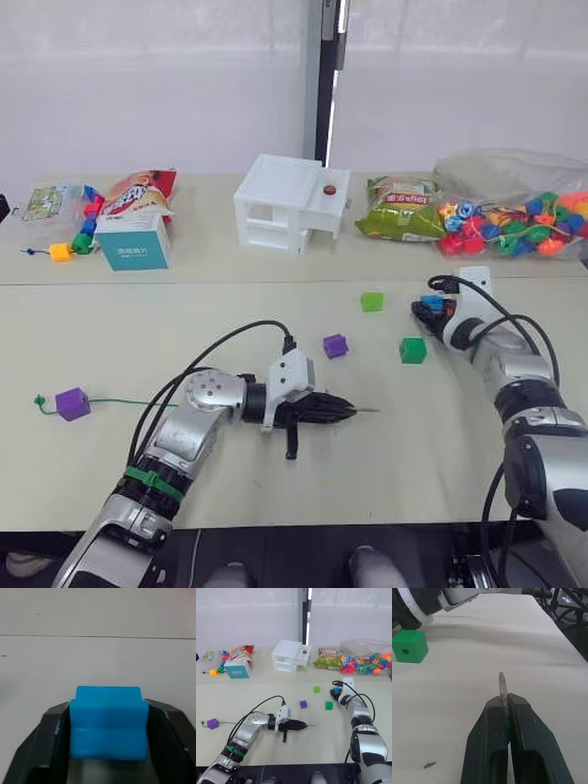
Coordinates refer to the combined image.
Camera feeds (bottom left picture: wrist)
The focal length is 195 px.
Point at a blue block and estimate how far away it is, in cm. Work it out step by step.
Position in the image: (108, 722)
Endpoints: (71, 722), (146, 723)
Span in pixels = sqrt((146 - 71)**2 + (723 - 722)**2) = 75 px
Real span ~ 3.1 cm
Depth = focal length * real span / span in pixels = 195 * 3.1 / 75 = 8.1 cm
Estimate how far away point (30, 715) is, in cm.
10.9
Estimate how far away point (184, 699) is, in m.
0.108
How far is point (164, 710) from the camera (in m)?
0.076
